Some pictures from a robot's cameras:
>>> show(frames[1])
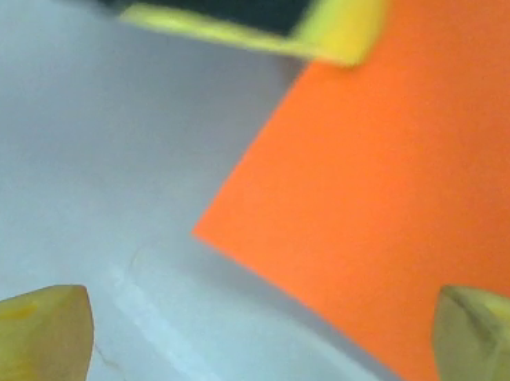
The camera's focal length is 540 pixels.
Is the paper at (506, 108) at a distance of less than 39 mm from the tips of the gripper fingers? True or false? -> False.
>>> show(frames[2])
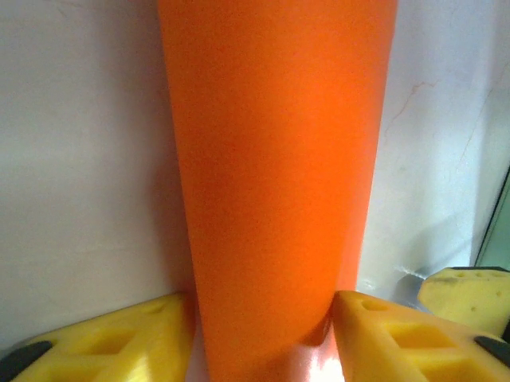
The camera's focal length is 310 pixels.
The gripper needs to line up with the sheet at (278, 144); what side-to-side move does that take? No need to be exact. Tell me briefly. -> Probably 3 mm to the right.
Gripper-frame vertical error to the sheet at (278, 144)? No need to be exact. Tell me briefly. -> The sheet at (278, 144) is 53 mm up.
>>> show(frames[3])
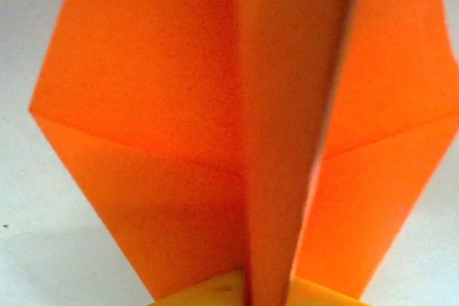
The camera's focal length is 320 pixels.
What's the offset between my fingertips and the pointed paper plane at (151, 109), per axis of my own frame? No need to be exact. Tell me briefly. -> Should be 26 mm to the left, 50 mm up and 10 mm forward.
